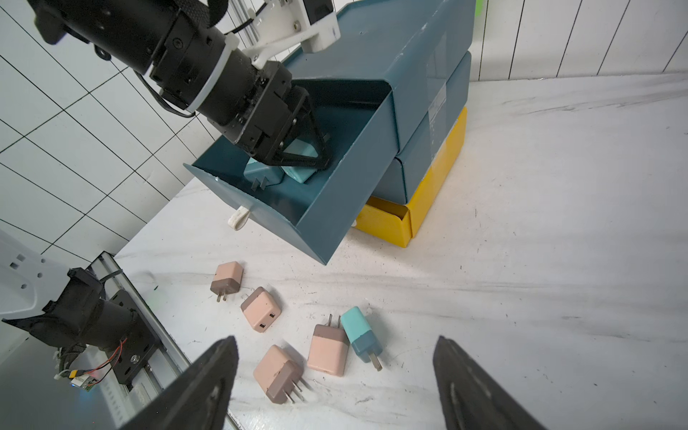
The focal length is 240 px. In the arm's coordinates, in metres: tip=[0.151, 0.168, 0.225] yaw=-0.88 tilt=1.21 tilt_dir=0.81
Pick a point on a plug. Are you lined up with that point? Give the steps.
Plug: pixel (366, 347)
Where the gripper would land if it went straight down: (402, 411)
Error right in the image ≈ -0.025 m
Error up in the image ≈ 0.049 m
Image right, in the arm's axes = (cos(yaw), sin(yaw)) = (cos(-0.88), sin(-0.88)) = (0.637, -0.771)
Image up, in the arm's axes = (-sin(yaw), cos(yaw)) = (0.771, 0.637)
Move = error right × image right + error up × image up = -0.025 × (0.637, -0.771) + 0.049 × (0.771, 0.637) = (0.022, 0.050) m
Target = tip + move = (0.151, 0.168) + (0.022, 0.050) = (0.173, 0.218) m
Distance to move = √(0.022² + 0.050²) = 0.055 m
Lined up (within 0.02 m)? 0.055 ≥ 0.02, so no
